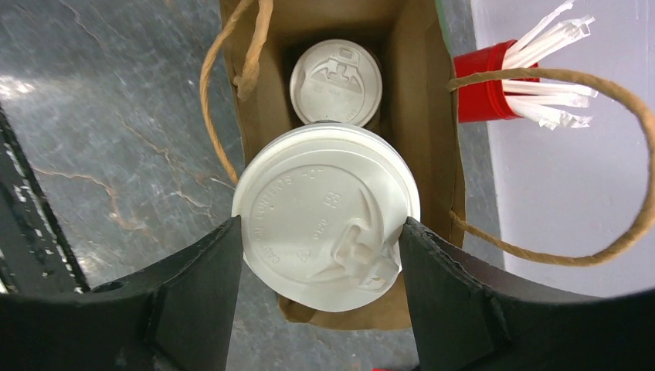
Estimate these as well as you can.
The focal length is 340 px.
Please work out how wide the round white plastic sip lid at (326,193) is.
7.3 cm
